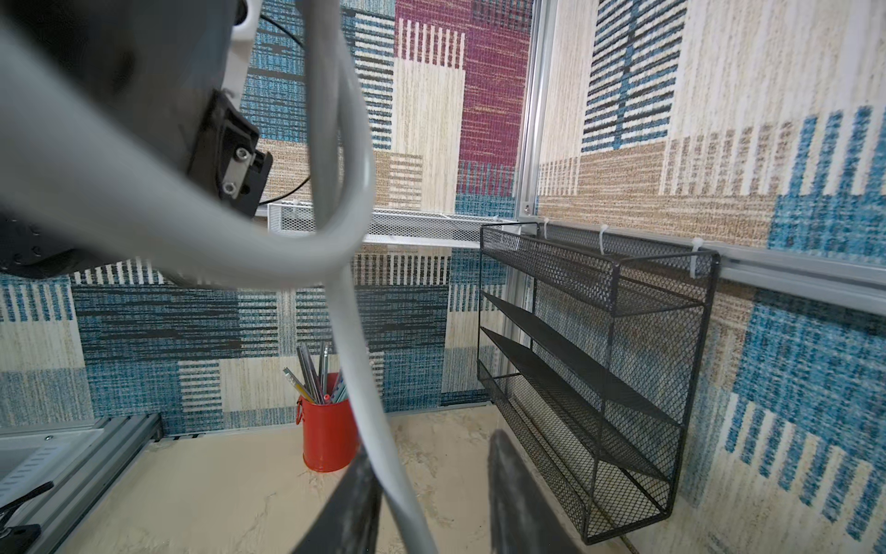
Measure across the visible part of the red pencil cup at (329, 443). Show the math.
True size ~ 11.2 cm
Opposite edges: (322, 404), (335, 470)
Size in the image = sqrt((335 - 322)**2 + (470 - 404)**2) = 67 px
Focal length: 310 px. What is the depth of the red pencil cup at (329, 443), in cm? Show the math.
Distance = focal length * true size / size in the image = 310 * 11.2 / 67 = 51.8 cm
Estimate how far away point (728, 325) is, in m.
0.332
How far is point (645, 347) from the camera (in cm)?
42.1
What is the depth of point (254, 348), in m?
0.634
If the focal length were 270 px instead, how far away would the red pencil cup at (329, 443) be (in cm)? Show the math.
Distance = focal length * true size / size in the image = 270 * 11.2 / 67 = 45.1 cm
